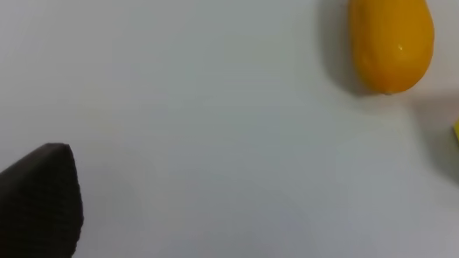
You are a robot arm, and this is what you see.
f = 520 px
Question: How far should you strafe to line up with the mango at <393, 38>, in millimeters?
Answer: It comes to 63 millimeters to the right.

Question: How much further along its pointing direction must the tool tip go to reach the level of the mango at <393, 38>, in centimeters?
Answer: Something like 18 centimeters.

